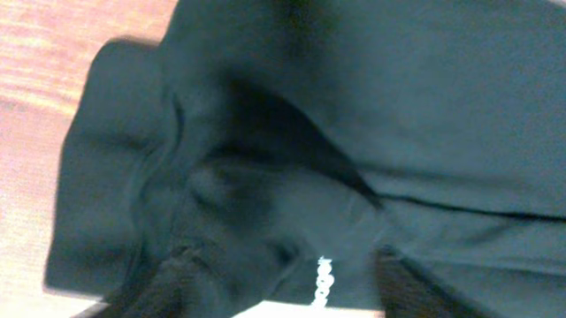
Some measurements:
**Question:** Give the depth of the surface at x=327, y=185 relative to the camera. Answer in centimetres.
**Answer:** roughly 22.6 cm

**Question:** Give the depth of the surface at x=527, y=272 relative to the camera. Answer in centimetres.
**Answer:** roughly 26.2 cm

**Question:** Give the depth of the surface at x=508, y=52 relative to the camera. Answer in centimetres.
**Answer:** roughly 25.8 cm

**Question:** Give the depth of the surface at x=488, y=132 relative to the camera. Answer in centimetres.
**Answer:** roughly 25.6 cm

**Question:** Give the depth of the surface at x=539, y=260 relative to the camera. Answer in centimetres.
**Answer:** roughly 26.3 cm

**Question:** Give the depth of the surface at x=279, y=285 relative to the camera. Answer in centimetres.
**Answer:** roughly 22.6 cm

**Question:** What's the distance to the surface at x=298, y=169 from the camera position in centimetres?
**Answer:** roughly 22.4 cm

